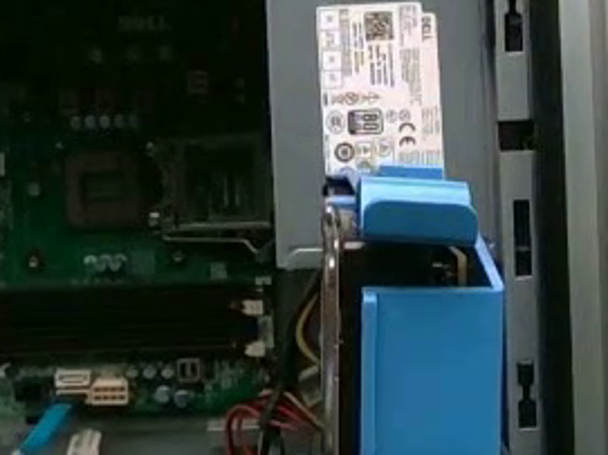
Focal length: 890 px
- Give me the difference in range between the grey power supply near 380,90 and the disk near 425,359, the first being farther.
- ~0.191 m
- For point 16,205 and point 427,155, which is farther from the camera?
- Point 16,205
- Please compare point 521,162 and point 187,207 and say which is nearer to the camera.
- Point 521,162
- Range to point 505,231?
- ~0.306 m
- For this image, is point 90,88 less than 0.19 m away from the camera? True or false?
- False
